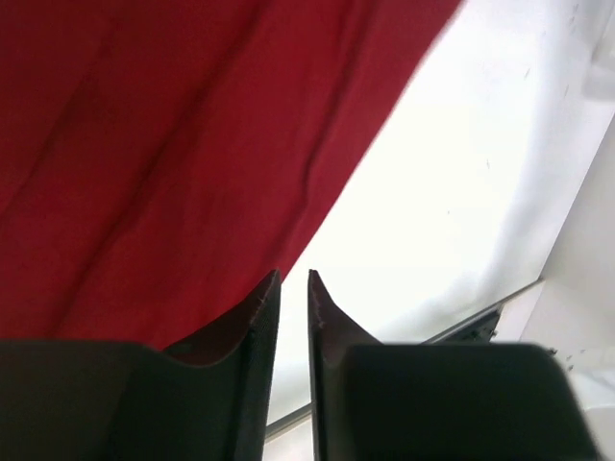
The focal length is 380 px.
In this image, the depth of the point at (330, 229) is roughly 29.1 centimetres.
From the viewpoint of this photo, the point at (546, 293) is 75.8 centimetres away.
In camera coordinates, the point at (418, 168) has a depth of 33.0 centimetres.
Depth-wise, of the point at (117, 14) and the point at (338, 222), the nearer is the point at (117, 14).
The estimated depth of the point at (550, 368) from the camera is 3.3 centimetres.
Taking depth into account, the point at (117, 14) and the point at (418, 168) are 25.1 centimetres apart.
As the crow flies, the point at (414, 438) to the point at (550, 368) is 1.4 centimetres.
